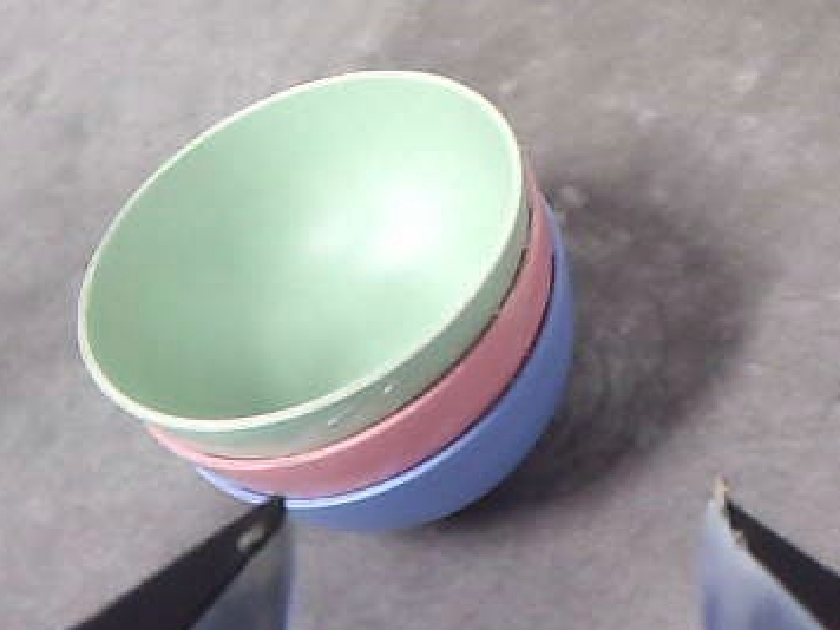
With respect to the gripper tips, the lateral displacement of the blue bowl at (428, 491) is 0.8 inches to the left.
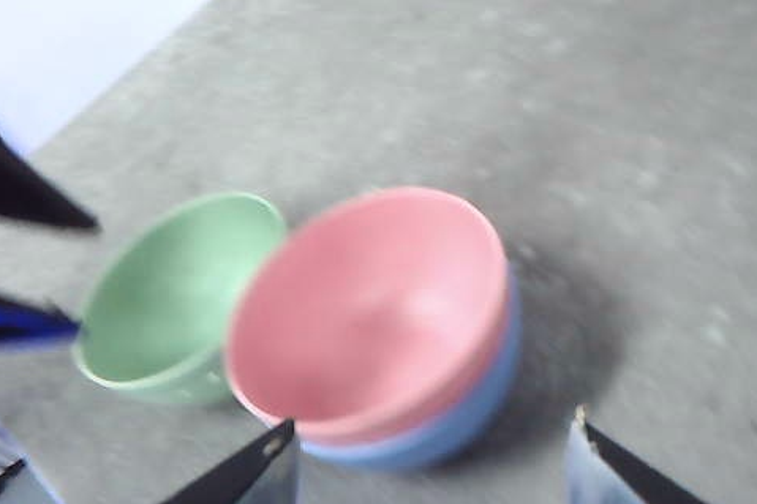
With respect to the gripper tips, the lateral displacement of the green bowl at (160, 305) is 7.5 inches to the left.
